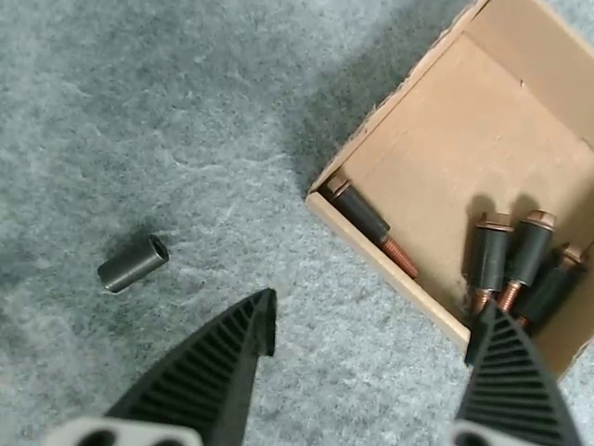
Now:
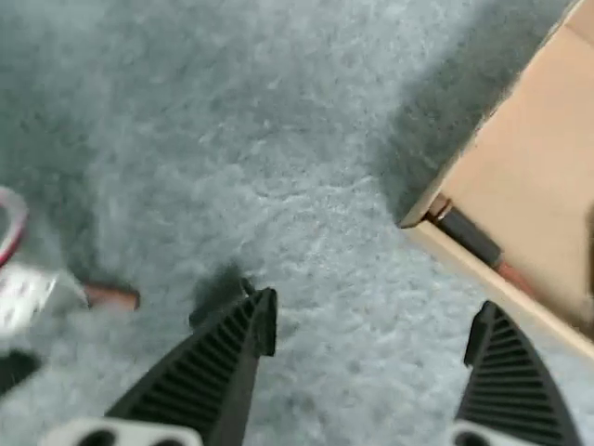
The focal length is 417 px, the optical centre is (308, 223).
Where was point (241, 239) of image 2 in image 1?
[157, 200]
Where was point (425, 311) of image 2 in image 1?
[320, 280]
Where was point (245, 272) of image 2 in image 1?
[158, 232]
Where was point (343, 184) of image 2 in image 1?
[258, 158]
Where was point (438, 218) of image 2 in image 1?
[335, 195]
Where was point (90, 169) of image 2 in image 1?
[13, 122]
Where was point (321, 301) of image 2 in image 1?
[227, 264]
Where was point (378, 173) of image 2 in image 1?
[291, 151]
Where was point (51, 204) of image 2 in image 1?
out of view
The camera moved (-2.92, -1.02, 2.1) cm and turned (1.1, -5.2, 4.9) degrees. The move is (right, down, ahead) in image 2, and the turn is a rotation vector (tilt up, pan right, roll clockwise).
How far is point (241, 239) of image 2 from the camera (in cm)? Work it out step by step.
Match in image 1: (157, 200)
Lens distortion: small
With the camera's turn undone = (157, 200) rotated by (-1.1, 5.2, -4.9) degrees = (198, 220)
Parallax in x = 198 - 241 = -43 px
Pixels from centre = 198 - 308 = -110 px
Depth = (focal length * move right - pixels from centre * move ahead) / parallax = (417 * (-2.92) - (-110) * 2.1) / (-43) = (-1217.64 - (-231)) / (-43) = -986.64 / (-43) = 22.9 cm
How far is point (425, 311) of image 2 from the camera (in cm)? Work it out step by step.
Match in image 1: (320, 280)
Lens distortion: small
With the camera's turn undone = (320, 280) rotated by (-1.1, 5.2, -4.9) degrees = (363, 286)
Parallax in x = 363 - 425 = -62 px
Pixels from centre = 363 - 308 = 55 px
Depth = (focal length * move right - pixels from centre * move ahead) / parallax = (417 * (-2.92) - 55 * 2.1) / (-62) = (-1217.64 - 115.5) / (-62) = -1333.14 / (-62) = 21.5 cm
